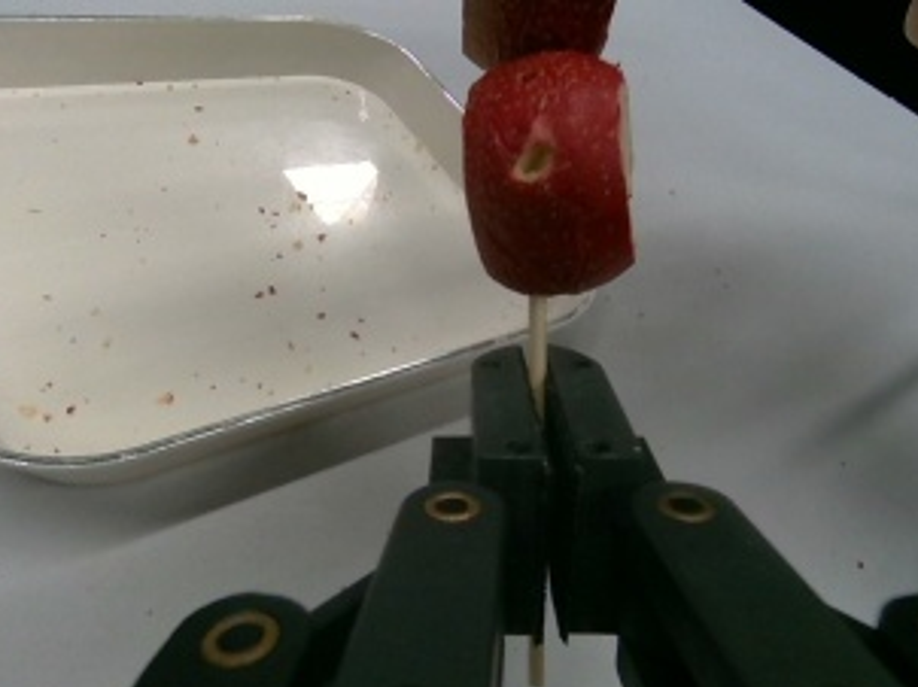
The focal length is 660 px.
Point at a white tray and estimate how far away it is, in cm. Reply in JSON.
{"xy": [174, 235], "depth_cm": 16.4}
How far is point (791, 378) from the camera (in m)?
0.195
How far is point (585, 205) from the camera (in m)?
0.077
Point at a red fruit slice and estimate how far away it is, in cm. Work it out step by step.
Pixel: (545, 120)
Endpoints: (541, 56), (553, 293)
Apparent size = √((553 - 541)² + (293 - 56)²) = 237 px
Real size ≈ 2.8 cm
Depth = focal length · real size / apparent size = 660 · 2.8 / 237 = 7.8 cm
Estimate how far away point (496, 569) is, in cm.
6.0
